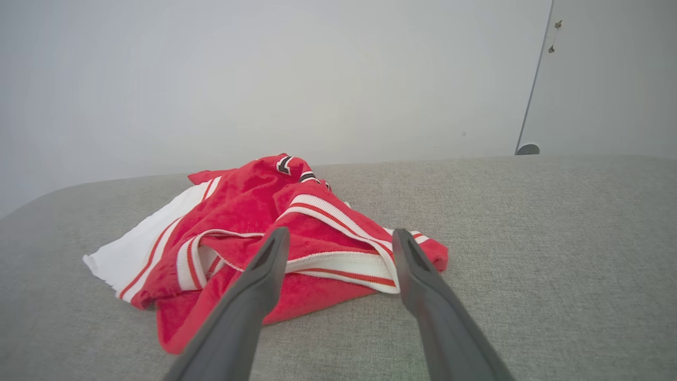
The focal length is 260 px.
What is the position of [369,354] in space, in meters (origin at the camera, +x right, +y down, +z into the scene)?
(0.019, 0.099, 0.155)

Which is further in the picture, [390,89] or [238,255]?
[390,89]

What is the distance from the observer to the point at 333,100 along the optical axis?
463 mm

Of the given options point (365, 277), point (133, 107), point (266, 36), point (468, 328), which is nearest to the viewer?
point (468, 328)

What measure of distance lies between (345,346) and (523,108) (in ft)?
1.528

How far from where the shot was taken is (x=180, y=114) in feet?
1.713

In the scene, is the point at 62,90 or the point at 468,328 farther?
the point at 62,90

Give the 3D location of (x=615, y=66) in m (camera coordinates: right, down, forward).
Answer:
(0.451, -0.199, 0.396)

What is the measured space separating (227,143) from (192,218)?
1.175ft

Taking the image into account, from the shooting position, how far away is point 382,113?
463mm

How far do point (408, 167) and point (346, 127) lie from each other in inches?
8.06

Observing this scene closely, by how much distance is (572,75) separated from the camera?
0.418m

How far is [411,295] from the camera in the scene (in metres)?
0.082

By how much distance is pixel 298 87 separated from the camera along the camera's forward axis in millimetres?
461

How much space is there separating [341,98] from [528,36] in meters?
0.293

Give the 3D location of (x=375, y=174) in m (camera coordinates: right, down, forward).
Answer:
(0.046, -0.018, 0.313)

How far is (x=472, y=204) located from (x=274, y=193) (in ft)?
0.585

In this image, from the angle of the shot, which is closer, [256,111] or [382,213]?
[382,213]

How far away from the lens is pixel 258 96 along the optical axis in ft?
1.570

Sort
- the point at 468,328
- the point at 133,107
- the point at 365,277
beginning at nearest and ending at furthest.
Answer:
the point at 468,328, the point at 365,277, the point at 133,107

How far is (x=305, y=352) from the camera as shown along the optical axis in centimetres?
16.1

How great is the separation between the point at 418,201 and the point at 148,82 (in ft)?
1.813

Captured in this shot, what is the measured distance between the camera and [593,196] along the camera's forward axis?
22.8 centimetres
